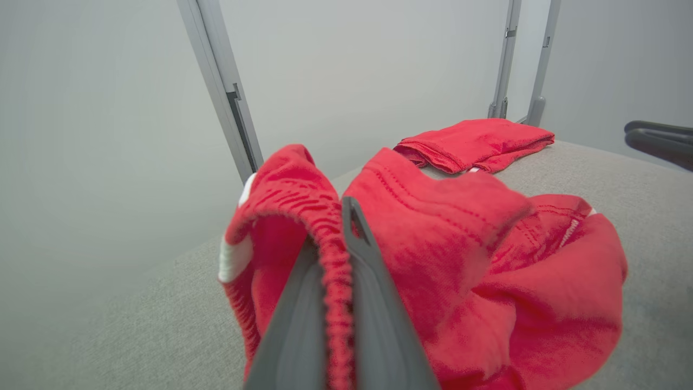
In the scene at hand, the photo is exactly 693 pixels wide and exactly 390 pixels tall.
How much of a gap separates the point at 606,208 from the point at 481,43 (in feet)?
2.80

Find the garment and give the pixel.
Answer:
[450,248]

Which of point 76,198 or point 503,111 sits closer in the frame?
point 76,198

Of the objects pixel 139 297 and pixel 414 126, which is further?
pixel 414 126

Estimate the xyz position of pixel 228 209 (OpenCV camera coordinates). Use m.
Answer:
(-0.281, 0.051, 0.633)

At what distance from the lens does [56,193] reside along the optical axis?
43.8cm

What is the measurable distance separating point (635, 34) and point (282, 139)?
1.15 metres

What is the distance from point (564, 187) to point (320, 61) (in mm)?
540

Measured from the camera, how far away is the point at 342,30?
2.052 feet

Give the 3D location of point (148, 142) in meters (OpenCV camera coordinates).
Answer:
(-0.372, -0.086, 0.491)

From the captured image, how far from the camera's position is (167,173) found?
0.53 metres

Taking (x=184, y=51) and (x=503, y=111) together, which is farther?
(x=503, y=111)

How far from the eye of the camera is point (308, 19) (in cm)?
57.1

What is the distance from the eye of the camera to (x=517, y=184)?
0.35 metres

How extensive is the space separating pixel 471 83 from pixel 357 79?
54.4 centimetres

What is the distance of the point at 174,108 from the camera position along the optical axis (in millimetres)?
494

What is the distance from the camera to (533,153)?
43.2 cm

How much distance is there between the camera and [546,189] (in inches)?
13.58
